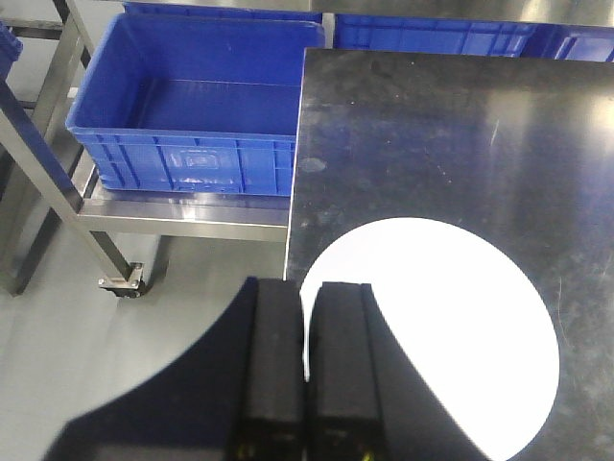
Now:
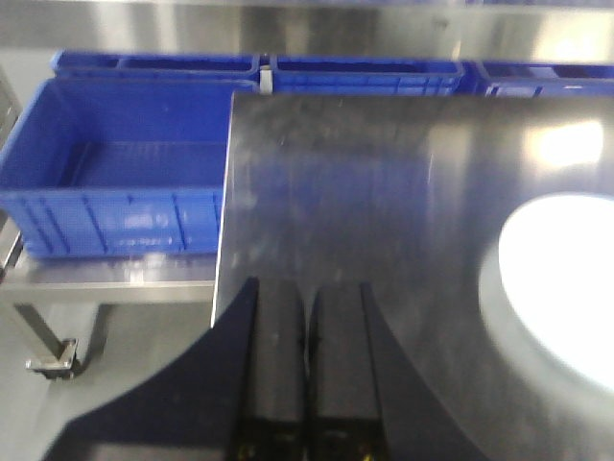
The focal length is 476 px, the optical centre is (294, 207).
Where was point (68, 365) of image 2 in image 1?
[135, 286]
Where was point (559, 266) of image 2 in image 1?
out of view
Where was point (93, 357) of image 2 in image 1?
[156, 280]
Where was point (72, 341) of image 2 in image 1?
[139, 264]
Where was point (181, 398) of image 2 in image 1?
on the gripper
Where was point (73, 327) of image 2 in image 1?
[140, 251]
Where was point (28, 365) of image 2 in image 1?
[100, 283]
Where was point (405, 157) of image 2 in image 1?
[474, 126]
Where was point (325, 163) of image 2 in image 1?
[393, 129]
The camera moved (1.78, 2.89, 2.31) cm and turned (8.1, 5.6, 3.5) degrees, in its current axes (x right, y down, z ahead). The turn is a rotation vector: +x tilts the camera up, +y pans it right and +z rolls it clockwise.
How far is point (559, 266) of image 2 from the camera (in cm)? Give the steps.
In image 1: out of view, so can't triangulate
Estimated depth ≈ 39.2 cm
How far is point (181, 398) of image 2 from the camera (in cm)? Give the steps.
In image 1: it moves with the camera, so can't triangulate
Estimated depth ≈ 7.2 cm
